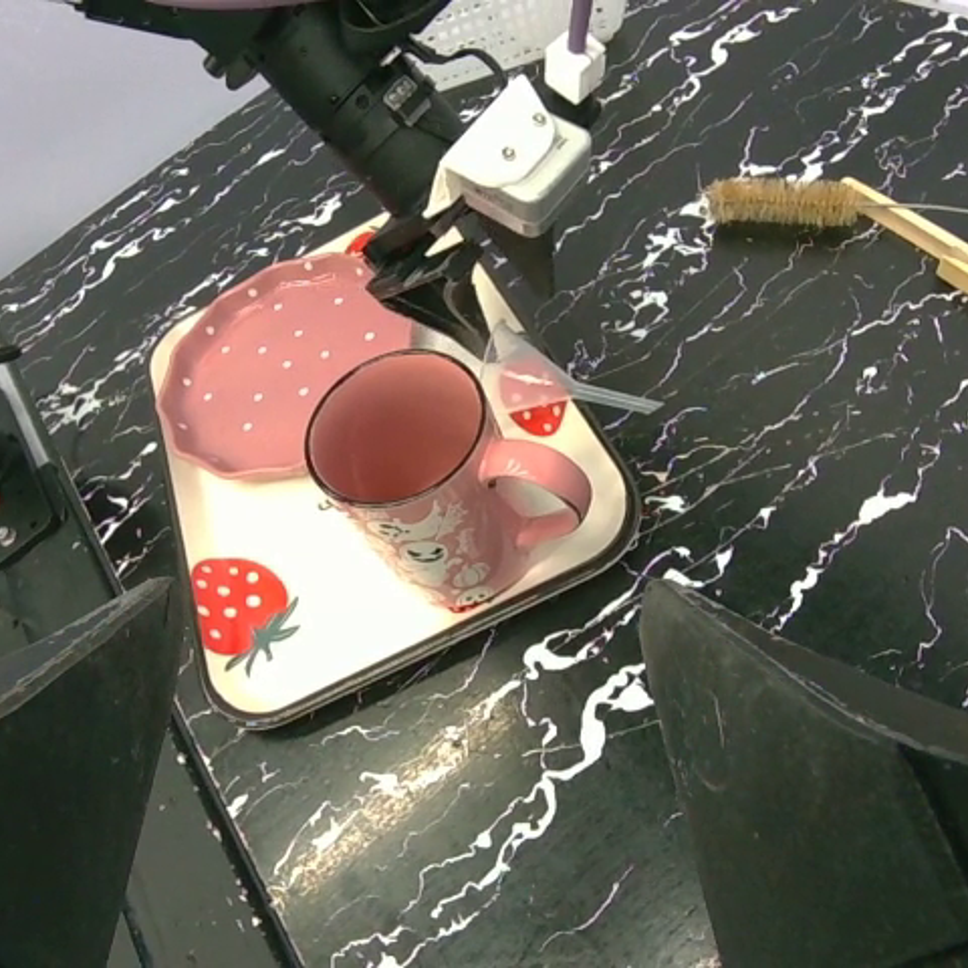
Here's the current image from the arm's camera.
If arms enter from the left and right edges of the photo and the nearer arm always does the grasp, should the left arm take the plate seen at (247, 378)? yes
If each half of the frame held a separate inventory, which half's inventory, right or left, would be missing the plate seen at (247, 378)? right
